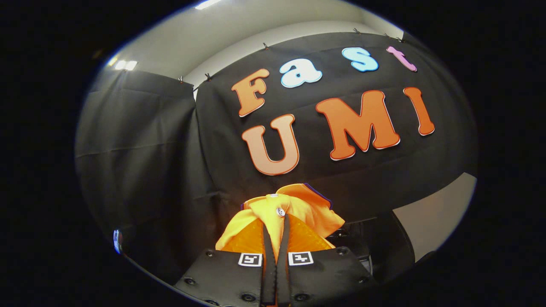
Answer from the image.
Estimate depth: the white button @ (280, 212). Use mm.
130 mm
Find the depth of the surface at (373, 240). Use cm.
56.3 cm
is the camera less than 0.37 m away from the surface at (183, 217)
No
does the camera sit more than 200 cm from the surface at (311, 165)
No
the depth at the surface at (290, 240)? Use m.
0.088 m
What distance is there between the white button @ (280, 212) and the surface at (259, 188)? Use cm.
72.4 cm
